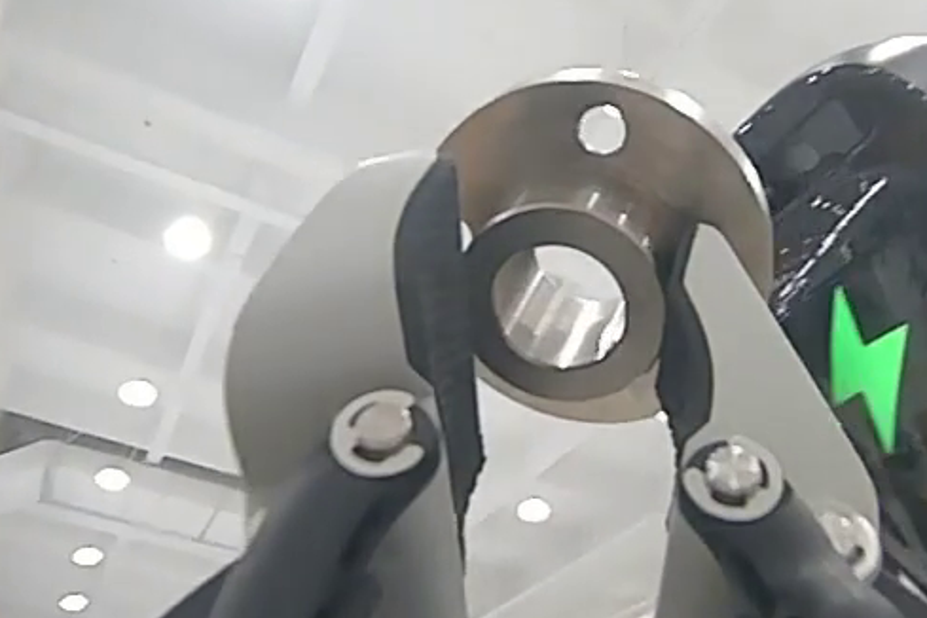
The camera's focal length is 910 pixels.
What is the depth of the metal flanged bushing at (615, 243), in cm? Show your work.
Physical size ≈ 5.4 cm
Opposite edges: (584, 70), (646, 415)
Apparent size = √((646 − 584)² + (415 − 70)²) = 351 px
Depth = focal length × physical size ÷ apparent size = 910 × 5.4 ÷ 351 = 14.0 cm
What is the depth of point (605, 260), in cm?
13.0
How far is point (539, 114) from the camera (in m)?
0.13
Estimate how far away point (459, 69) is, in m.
6.08
